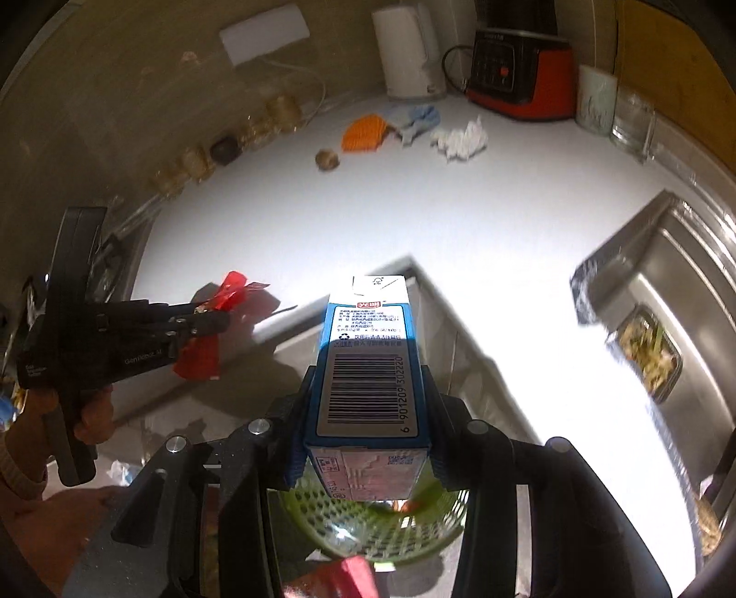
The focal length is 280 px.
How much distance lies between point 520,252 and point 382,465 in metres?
0.24

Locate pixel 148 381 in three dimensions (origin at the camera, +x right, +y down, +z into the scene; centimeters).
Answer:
(-26.7, 9.5, 26.2)

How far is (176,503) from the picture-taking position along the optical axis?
42 millimetres

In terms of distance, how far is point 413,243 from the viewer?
278 mm

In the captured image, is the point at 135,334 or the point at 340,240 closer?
the point at 135,334

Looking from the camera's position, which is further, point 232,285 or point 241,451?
point 232,285

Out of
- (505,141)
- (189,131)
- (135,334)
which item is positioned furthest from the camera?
(189,131)

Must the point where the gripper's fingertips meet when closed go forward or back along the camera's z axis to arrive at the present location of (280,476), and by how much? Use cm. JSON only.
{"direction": "back", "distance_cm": 6.5}

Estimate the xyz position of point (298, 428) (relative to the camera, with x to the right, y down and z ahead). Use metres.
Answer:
(-0.021, 0.038, 0.080)

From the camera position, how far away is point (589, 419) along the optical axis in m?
0.15

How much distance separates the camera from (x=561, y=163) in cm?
30.9

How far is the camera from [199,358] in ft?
0.67

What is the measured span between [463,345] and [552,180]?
0.27m

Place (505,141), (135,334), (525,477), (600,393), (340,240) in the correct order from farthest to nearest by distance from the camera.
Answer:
(505,141) > (340,240) > (600,393) > (135,334) > (525,477)

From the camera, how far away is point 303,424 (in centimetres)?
8.4

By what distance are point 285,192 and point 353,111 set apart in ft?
1.17

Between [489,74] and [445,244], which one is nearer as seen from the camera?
[445,244]

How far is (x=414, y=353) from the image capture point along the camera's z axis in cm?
10.7

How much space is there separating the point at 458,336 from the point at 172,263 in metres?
0.44

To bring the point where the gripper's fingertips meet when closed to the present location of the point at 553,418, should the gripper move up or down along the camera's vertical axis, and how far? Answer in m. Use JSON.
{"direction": "down", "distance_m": 0.045}

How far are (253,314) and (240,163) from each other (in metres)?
0.46

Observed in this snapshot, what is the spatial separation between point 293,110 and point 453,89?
38.8 cm

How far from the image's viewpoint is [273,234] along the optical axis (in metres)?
0.34

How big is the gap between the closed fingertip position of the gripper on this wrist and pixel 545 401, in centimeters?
13.8

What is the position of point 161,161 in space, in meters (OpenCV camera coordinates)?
(-0.531, -0.367, 0.520)

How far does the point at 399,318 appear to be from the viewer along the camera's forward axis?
0.413 feet

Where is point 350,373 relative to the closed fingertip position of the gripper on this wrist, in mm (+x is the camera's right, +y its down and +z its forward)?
(-7, -11, -28)
